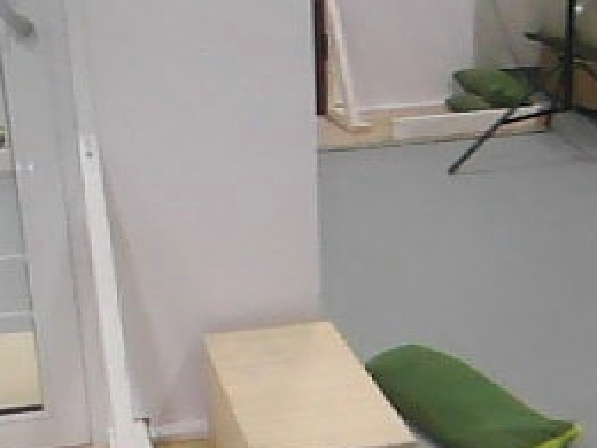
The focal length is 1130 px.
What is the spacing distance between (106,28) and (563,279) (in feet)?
4.904

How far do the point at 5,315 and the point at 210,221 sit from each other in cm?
38.7

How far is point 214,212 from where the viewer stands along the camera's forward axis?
1993 mm

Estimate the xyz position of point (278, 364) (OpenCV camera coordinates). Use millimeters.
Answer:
(-32, 232, 1878)

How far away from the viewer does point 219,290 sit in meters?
2.029

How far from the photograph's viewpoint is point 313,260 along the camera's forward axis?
6.709 ft

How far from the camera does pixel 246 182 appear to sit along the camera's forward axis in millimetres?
1992

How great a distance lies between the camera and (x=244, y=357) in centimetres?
191.5

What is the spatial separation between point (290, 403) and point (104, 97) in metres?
0.597

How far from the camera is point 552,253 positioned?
309.0cm

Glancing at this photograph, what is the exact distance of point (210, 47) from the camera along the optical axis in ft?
6.297

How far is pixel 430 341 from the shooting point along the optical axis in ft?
8.362

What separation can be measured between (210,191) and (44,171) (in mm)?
282

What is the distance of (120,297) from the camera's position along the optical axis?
198.6 cm

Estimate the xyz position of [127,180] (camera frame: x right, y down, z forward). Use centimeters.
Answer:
(-29.0, -7.4, 194.0)

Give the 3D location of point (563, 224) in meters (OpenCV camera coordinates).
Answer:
(0.771, 0.001, 3.359)
